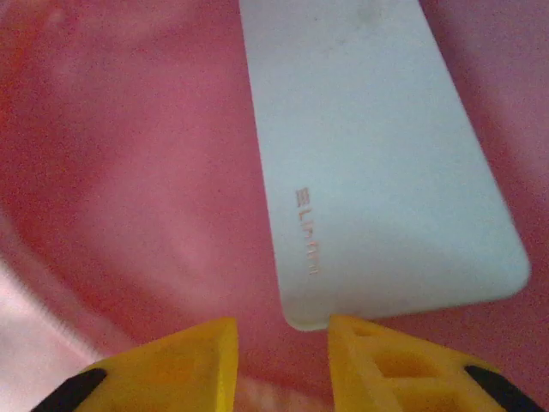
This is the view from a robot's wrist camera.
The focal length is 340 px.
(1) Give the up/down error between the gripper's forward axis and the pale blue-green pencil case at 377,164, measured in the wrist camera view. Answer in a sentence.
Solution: In the wrist camera image, the vertical offset of the pale blue-green pencil case at 377,164 from the gripper's pointing line is 0.04 meters up.
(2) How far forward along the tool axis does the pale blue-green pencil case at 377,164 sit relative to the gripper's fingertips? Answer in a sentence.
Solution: Along the tool axis, the pale blue-green pencil case at 377,164 sits beyond the tool tip by 0.03 meters.
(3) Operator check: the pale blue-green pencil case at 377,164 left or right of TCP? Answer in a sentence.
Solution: The pale blue-green pencil case at 377,164 lies to the gripper's right.
